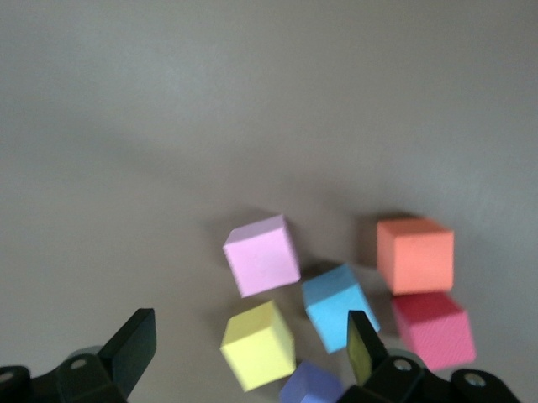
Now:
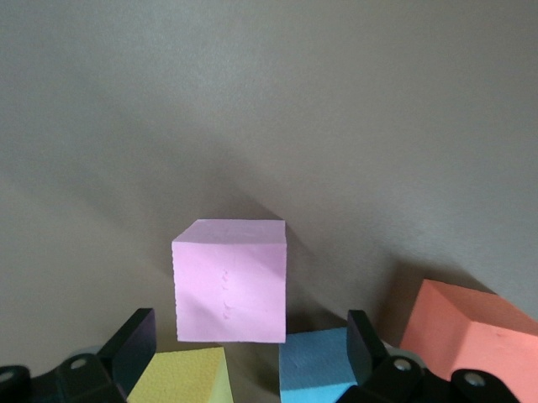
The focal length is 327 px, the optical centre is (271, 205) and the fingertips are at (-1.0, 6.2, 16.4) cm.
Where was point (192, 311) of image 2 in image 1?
[244, 279]
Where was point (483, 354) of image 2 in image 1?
[408, 253]
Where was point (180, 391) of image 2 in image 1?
[253, 328]
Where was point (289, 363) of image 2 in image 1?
[309, 294]
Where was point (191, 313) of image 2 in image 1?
[244, 280]
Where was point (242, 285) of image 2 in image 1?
[266, 257]
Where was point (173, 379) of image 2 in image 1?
[247, 324]
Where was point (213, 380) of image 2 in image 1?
[270, 319]
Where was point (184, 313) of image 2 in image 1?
[241, 281]
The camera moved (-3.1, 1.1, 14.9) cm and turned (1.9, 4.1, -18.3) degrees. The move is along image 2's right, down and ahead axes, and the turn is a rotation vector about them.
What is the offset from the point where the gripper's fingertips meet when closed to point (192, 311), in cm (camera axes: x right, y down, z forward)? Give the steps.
Match in image 1: (244, 279)
Lens distortion: small
Corrected for the turn = (244, 279) rotated by (-1.9, -4.1, 18.3) degrees = (196, 275)
Shift in y = 275 - 311 = -36 px
Pixels from centre = 275 - 205 = 70 px
Depth = (focal length · move down - pixels from centre · move ahead) / shift = (327 · 1.1 - 70 · 14.9) / (-36) = (359.7 - 1043) / (-36) = -683.3 / (-36) = 19.0 cm
Right of the camera = (x - centre x) · depth / focal length = (192 - 271) · 19.0 / 327 = -4.6 cm
Down from the camera = (y - centre y) · depth / focal length = (311 - 205) · 19.0 / 327 = 6.2 cm
From the fingertips = (right, down, depth) - fingertips = (-4.6, 6.2, 19.0) - (-1.0, 6.2, 16.4) = (-3.6, 0.0, 2.6) cm
Between the fingers? no
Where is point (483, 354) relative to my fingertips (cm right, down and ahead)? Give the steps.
Match in image 1: (408, 253)
Lens distortion: small
Corrected for the turn = (408, 253) rotated by (-1.9, -4.1, 18.3) degrees = (359, 299)
Shift in x = 359 - 483 = -124 px
Pixels from centre = 359 - 271 = 88 px
Depth = (focal length · move right - pixels from centre · move ahead) / shift = (327 · (-3.1) - 88 · 14.9) / (-124) = (-1013.7 - 1311.2) / (-124) = -2324.9 / (-124) = 18.7 cm
Right of the camera ≈ 12.3 cm
Down from the camera ≈ 8.7 cm
From the fingertips = (right, down, depth) - fingertips = (12.3, 8.7, 18.7) - (-1.0, 6.2, 16.4) = (13.3, 2.5, 2.3) cm
Between the fingers? no
